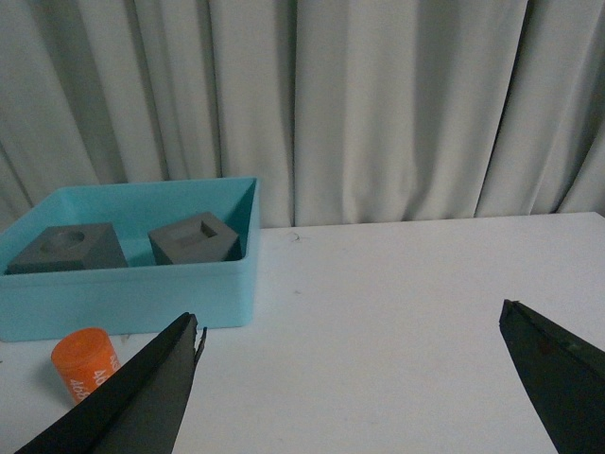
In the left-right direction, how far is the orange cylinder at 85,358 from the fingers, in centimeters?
19.6 centimeters to the left
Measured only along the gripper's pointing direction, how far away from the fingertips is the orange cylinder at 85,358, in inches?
roughly 5.8 inches
